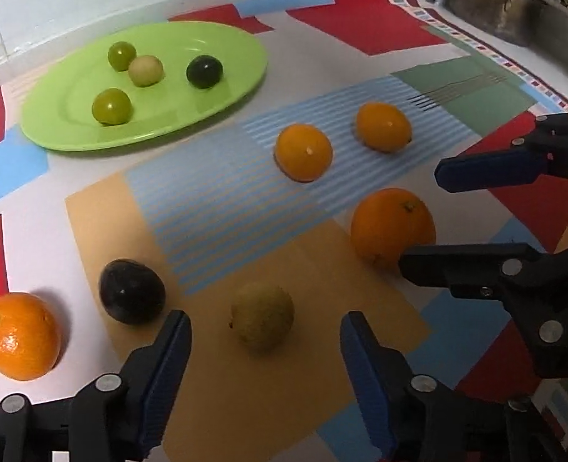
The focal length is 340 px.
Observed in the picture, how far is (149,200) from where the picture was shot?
0.598ft

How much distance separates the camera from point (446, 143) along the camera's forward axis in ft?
0.76

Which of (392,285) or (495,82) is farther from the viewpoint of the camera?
(495,82)

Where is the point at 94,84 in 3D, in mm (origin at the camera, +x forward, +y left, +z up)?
(252, 169, 132)

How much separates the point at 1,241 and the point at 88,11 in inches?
10.94

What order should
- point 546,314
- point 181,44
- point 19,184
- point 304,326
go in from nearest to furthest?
1. point 546,314
2. point 304,326
3. point 19,184
4. point 181,44

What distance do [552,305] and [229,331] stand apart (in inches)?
4.87

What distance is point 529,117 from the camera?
0.28 m

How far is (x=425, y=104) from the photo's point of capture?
26.2cm

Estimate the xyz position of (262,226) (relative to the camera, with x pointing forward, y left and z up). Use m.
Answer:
(0.176, 0.011, 0.002)

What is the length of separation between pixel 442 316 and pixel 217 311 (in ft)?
0.35

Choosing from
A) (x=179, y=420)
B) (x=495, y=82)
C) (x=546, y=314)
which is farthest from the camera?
(x=495, y=82)

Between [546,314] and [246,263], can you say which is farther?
[246,263]

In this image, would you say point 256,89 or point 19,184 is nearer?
point 19,184

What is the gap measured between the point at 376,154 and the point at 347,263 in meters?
0.09

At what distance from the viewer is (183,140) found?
214mm

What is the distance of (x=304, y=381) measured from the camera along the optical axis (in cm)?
13.0

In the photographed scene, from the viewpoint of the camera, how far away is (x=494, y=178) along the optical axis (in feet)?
0.46

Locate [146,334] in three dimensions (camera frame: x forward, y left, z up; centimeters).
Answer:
(13.7, 6.0, -4.6)

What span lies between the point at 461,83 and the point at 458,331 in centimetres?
27.7

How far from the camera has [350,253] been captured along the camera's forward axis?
6.64 inches

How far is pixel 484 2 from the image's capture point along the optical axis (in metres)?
0.42

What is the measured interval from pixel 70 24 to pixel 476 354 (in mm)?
453
